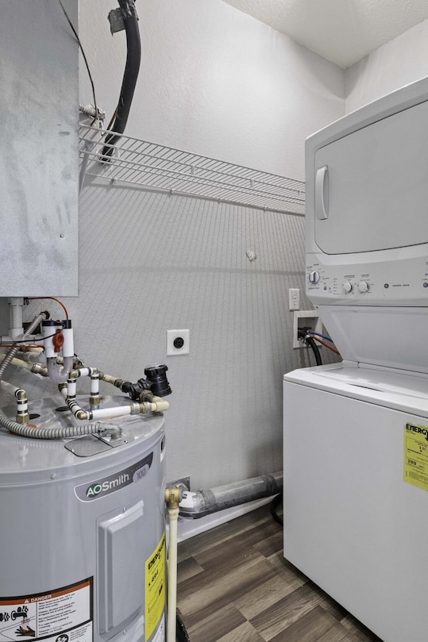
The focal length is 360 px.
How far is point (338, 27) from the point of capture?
1848 mm

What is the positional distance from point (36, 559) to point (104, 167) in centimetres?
126

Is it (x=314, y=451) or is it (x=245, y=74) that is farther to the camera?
(x=245, y=74)

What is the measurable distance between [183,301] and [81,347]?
18.7 inches

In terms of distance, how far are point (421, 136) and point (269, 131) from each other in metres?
0.97

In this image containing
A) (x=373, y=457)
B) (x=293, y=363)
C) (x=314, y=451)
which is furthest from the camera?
(x=293, y=363)

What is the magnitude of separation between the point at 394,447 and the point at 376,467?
9 cm

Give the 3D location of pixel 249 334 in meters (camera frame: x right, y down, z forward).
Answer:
(0.18, 0.07, 1.83)

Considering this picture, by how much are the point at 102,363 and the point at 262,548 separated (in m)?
1.05

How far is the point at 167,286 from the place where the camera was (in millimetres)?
1559

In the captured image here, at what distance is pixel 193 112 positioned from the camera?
5.25ft

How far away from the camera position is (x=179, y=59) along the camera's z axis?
1.54 m

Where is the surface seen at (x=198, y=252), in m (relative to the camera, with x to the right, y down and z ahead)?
(-0.07, -0.31, 1.65)

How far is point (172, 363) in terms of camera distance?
158 centimetres

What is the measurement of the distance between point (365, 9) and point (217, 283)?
153 cm

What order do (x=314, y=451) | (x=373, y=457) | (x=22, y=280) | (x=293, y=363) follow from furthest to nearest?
(x=293, y=363) → (x=314, y=451) → (x=373, y=457) → (x=22, y=280)

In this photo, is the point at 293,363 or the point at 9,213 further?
the point at 293,363

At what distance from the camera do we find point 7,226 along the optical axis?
0.76 metres

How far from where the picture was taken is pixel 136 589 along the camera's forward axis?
2.55 ft

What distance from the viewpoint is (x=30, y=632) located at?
0.66 m

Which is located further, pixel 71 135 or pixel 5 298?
pixel 5 298

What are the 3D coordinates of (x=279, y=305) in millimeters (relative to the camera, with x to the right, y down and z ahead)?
(358, -88, 1941)

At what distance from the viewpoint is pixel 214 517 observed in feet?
5.55
